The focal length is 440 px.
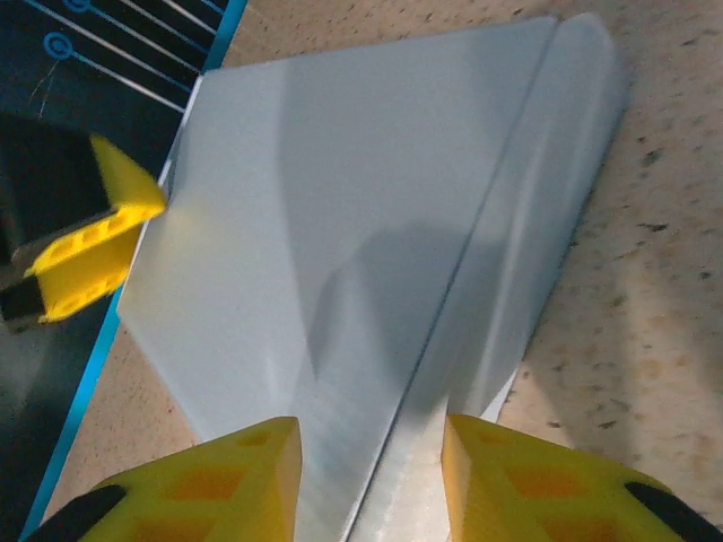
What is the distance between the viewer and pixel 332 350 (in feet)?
0.358

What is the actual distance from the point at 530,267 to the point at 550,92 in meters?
0.035

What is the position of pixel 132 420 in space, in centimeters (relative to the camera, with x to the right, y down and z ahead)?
(-14.0, 8.8, 26.6)

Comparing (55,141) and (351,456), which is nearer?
(351,456)

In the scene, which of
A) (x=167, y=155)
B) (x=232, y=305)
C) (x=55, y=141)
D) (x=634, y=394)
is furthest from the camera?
(x=167, y=155)

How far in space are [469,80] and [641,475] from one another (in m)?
0.082

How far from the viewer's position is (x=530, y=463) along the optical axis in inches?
2.76

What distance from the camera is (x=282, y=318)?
12.5cm

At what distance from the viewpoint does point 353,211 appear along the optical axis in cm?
11.2

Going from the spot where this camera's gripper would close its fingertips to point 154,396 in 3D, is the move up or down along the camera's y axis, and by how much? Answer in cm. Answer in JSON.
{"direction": "down", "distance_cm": 3.5}

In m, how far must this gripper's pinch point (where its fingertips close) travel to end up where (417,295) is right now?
0.032

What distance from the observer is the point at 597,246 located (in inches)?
3.96

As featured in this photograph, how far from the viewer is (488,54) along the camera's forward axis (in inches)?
3.78

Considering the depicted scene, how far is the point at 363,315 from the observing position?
10.5cm

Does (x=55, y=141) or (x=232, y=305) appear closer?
(x=232, y=305)

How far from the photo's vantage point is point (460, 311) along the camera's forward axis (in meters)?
0.090

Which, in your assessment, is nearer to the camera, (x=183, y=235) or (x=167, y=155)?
(x=183, y=235)

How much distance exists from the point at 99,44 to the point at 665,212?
401mm

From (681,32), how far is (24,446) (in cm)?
51.5

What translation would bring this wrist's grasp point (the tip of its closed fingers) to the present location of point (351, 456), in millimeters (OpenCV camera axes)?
(-4, 6, 5)

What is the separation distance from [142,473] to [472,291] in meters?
0.066

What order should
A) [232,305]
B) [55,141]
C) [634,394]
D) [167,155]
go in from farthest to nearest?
[167,155] > [55,141] > [232,305] > [634,394]

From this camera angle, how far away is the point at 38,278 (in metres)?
0.208

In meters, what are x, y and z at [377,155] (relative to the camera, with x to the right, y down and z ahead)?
(0.004, -0.030, 0.110)

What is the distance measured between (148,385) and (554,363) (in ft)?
0.786

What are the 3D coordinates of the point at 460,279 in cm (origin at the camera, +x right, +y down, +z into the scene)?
(2.0, 0.1, 8.9)

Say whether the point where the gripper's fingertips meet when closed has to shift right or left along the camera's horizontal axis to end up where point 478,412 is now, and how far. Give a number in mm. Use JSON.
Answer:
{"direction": "right", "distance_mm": 25}
